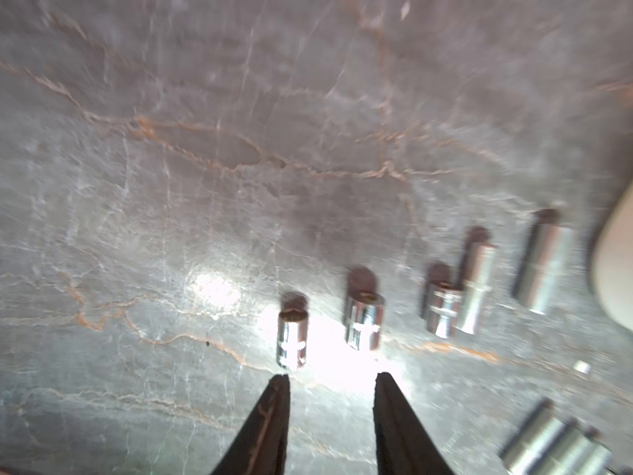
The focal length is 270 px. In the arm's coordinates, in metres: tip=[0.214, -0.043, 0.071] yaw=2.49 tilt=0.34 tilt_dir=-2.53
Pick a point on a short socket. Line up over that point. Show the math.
Short socket: pixel (292, 319)
Going straight down, the gripper lands at: (320, 312)
Gap right in the image: about -0.015 m
Gap up in the image: about 0.003 m
Image right, in the arm's axes = (cos(yaw), sin(yaw)) = (cos(2.49), sin(2.49)) = (-0.795, 0.606)
Image up, in the arm's axes = (-sin(yaw), cos(yaw)) = (-0.606, -0.795)
Move = gap right * image right + gap up * image up = -0.015 * (-0.795, 0.606) + 0.003 * (-0.606, -0.795) = (0.010, -0.011) m
New position = tip + move = (0.214, -0.043) + (0.010, -0.011) = (0.224, -0.054) m
Length of the move = sqrt(0.010^2 + (-0.011)^2) = 0.015 m
Already lined up (within 0.02 m)? 0.015 < 0.02, so yes
